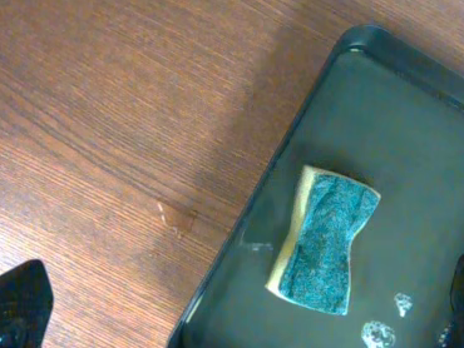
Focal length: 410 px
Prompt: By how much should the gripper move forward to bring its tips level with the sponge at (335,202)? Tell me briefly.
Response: 159 millimeters in the pointing direction.

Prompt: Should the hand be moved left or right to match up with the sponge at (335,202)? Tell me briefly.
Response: Going by the photo, right.

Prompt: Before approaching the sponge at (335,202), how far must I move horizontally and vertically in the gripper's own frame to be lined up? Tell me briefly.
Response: Shift 55 millimeters to the right and 91 millimeters down.

